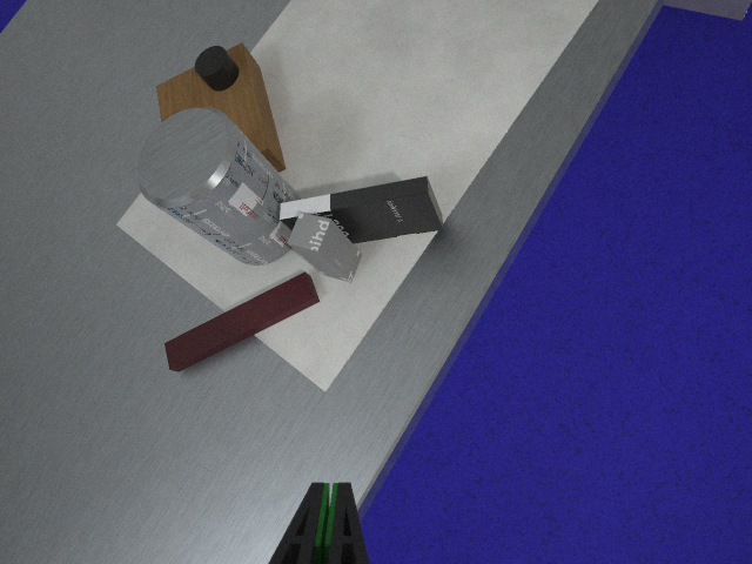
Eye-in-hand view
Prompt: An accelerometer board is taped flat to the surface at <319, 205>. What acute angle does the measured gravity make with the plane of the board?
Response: 88°

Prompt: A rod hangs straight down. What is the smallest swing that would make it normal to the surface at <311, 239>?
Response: 0°

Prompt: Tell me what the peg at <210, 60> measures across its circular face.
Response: 3 centimetres

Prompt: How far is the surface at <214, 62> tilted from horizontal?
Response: 1°

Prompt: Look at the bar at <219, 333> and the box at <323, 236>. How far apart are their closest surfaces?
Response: 1 centimetre

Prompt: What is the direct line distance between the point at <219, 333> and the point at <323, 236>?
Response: 13 centimetres

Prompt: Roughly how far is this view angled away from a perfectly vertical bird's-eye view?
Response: 26°

